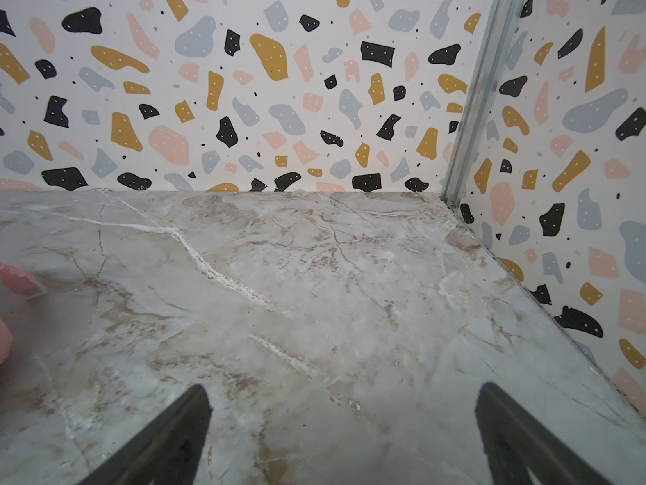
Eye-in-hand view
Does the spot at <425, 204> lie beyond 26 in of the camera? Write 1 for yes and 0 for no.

0

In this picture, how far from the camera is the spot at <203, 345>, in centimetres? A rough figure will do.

The spot at <203, 345> sits about 24 cm away.

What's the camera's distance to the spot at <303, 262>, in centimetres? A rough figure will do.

Roughly 33 cm from the viewpoint.

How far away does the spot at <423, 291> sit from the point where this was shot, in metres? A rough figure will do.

0.29 m from the camera.

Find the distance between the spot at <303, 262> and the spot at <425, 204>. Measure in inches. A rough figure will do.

Estimated: 10 in.

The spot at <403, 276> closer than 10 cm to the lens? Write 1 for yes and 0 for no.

0

